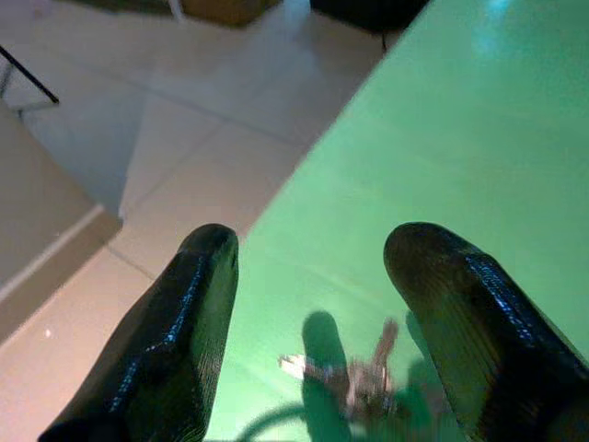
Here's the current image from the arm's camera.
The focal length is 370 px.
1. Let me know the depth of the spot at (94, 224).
Approximately 0.881 metres.
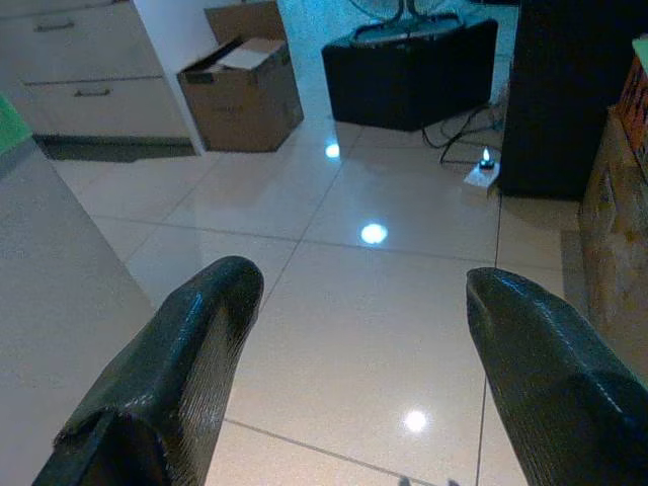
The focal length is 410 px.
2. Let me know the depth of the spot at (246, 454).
Approximately 0.781 metres.
